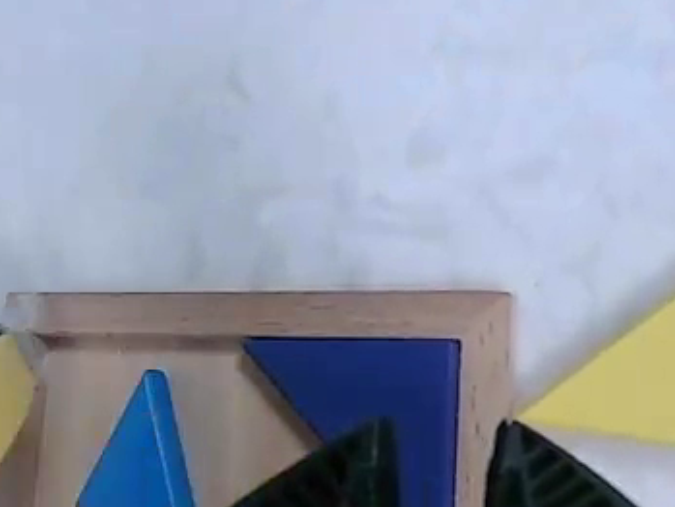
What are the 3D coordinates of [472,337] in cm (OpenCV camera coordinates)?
(2.8, 1.7, 17.8)

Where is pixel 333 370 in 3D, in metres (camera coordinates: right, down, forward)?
(-0.001, 0.025, 0.184)

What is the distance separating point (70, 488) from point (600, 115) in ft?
0.472

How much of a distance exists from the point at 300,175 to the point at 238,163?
0.65 inches

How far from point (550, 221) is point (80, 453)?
118mm

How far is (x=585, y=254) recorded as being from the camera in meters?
0.179

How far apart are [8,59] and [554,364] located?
6.53 inches

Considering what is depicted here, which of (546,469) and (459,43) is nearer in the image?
(546,469)

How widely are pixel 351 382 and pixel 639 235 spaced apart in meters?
0.067

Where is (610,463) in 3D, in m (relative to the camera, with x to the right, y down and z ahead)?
(0.054, 0.041, 0.168)

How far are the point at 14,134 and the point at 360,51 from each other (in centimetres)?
9.6

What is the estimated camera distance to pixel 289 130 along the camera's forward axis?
211mm

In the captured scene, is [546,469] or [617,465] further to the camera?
[617,465]

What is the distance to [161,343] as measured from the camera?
202 mm

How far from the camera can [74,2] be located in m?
0.242

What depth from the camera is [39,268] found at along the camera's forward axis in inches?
8.92

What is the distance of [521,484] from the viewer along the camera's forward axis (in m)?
0.115

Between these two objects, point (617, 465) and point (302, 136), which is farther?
point (302, 136)

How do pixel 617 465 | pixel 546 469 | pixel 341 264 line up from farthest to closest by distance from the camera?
pixel 341 264
pixel 617 465
pixel 546 469

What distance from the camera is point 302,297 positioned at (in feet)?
0.636

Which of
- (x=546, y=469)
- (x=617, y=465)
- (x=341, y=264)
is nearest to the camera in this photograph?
(x=546, y=469)

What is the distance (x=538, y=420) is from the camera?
169mm

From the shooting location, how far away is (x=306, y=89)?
212mm
